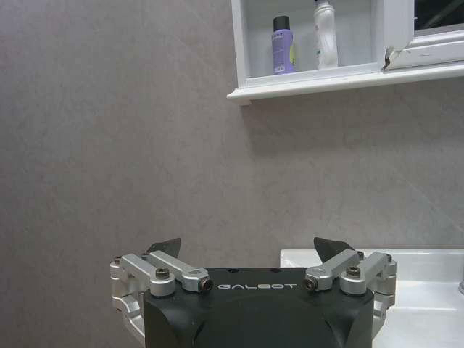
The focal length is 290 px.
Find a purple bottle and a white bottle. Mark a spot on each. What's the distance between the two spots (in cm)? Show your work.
Purple bottle: at (283, 45), depth ≈ 58.1 cm
White bottle: at (325, 34), depth ≈ 55.2 cm
Offset in the image plane ≈ 8.0 cm
Depth offset = 58.1 − 55.2 = 2.9 cm
Distance = √(offset in the image plane² + depth offset²) = √(8.0² + 2.9²) = 8.5 cm
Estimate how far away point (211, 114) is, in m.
0.707
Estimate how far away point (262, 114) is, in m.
0.679
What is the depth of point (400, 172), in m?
0.632
